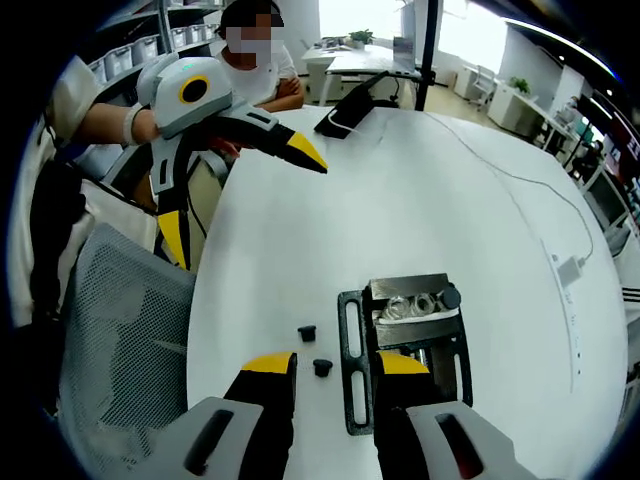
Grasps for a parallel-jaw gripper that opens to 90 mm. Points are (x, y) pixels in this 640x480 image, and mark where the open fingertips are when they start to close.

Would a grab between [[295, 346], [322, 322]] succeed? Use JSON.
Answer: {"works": true}

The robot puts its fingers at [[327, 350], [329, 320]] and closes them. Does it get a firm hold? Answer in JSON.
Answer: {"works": false, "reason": "misses"}

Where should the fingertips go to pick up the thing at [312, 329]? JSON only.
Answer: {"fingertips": [[295, 347], [322, 320]]}

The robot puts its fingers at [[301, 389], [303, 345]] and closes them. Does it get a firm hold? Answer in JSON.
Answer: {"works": false, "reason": "misses"}

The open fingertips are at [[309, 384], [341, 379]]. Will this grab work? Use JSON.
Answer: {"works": false, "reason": "slips"}

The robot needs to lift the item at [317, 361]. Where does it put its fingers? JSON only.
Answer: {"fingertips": [[315, 348], [331, 385]]}

